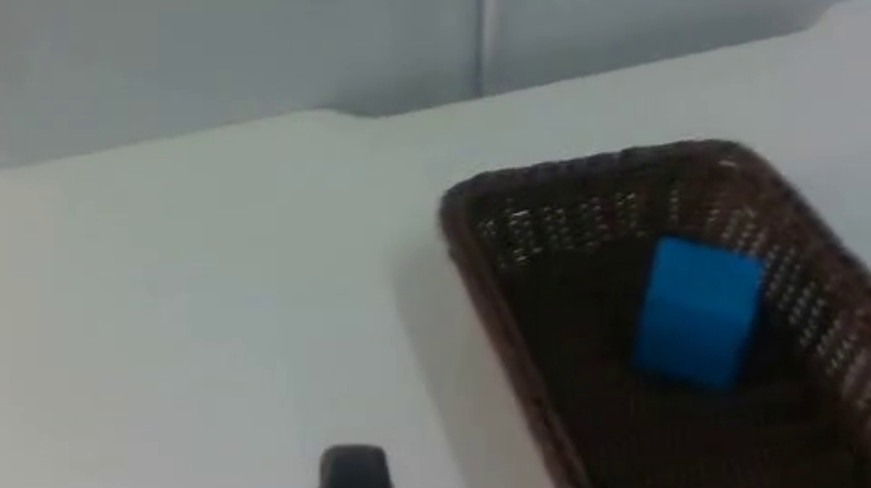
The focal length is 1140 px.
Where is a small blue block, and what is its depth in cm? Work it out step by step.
Position in the image: (704, 290)
Edge pixels: (683, 379), (714, 249)
Apparent span = sqrt((714 - 683)^2 + (379 - 249)^2) = 134 px
Actual span: about 6.8 cm
Distance = focal length * actual span / apparent span = 1140 * 6.8 / 134 = 57.9 cm
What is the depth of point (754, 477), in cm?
54.6
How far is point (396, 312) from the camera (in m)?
0.667
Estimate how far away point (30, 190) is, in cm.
79.0
